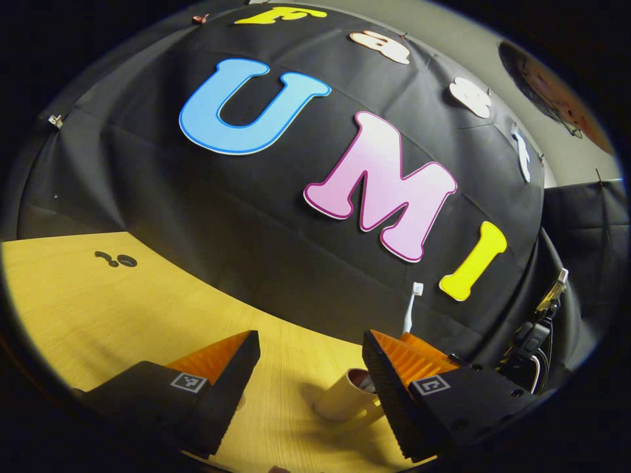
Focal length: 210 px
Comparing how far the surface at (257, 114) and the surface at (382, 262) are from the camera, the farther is the surface at (382, 262).
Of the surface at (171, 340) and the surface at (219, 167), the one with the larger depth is the surface at (219, 167).
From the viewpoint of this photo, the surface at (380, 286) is 20.2 inches away.
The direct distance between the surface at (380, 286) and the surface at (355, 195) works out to 10.7 inches.
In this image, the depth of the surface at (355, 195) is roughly 17.8 inches.
